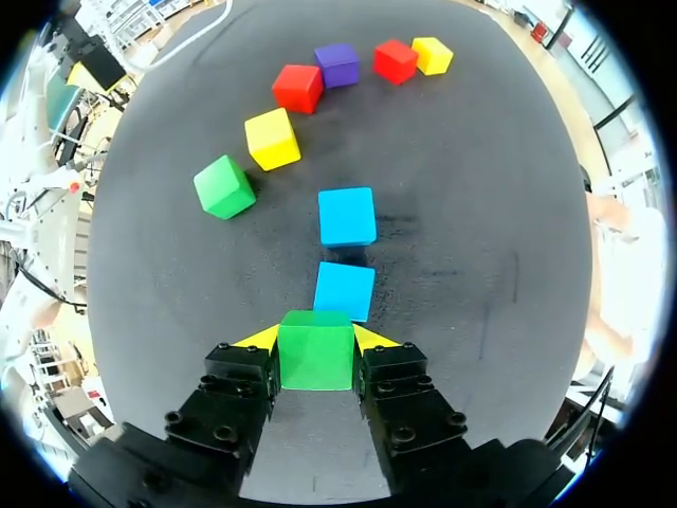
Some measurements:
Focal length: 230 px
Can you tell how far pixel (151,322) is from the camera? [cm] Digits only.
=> 15.7
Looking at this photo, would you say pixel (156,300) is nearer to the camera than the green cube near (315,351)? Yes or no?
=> No.
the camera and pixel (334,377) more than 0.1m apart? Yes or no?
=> No.
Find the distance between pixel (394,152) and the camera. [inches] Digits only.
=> 5.9
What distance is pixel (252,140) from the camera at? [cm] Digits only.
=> 13.0
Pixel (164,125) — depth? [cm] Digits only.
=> 17.7
